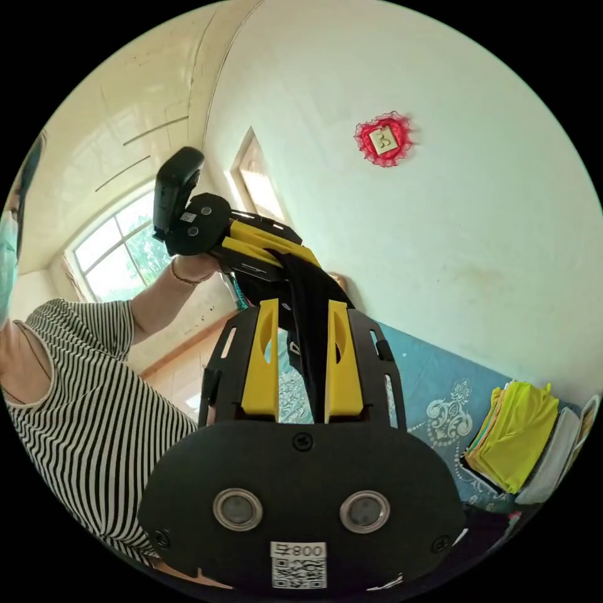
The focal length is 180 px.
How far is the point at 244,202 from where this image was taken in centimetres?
249.7

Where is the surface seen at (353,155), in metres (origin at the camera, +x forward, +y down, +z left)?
(0.815, -0.922, -0.303)

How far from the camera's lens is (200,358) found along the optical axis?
3.232 m

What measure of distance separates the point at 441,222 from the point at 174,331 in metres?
4.885

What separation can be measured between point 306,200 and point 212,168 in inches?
121.37

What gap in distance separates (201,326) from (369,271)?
4.046 m

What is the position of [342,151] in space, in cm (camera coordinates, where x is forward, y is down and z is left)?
(84.5, -98.9, -24.8)

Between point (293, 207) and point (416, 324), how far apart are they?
1532 millimetres

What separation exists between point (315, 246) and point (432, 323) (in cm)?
123.7

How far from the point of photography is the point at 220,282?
379.3 centimetres

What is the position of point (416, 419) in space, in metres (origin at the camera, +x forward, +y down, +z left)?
(0.715, 0.604, -0.608)

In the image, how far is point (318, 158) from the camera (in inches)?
40.05

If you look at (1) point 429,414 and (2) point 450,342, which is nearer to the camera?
(1) point 429,414

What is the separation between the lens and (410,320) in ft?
3.781

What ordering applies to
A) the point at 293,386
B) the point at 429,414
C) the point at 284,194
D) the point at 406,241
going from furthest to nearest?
the point at 284,194 → the point at 293,386 → the point at 406,241 → the point at 429,414

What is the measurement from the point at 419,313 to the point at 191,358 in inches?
163.40

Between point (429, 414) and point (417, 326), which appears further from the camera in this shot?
point (417, 326)

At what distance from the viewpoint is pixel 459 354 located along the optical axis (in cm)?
87.1

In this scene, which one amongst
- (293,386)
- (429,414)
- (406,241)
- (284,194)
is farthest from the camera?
(284,194)

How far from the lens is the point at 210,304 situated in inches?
151.11

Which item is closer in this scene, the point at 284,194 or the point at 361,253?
the point at 361,253

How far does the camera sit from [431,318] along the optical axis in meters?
0.981

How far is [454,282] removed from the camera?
750 mm
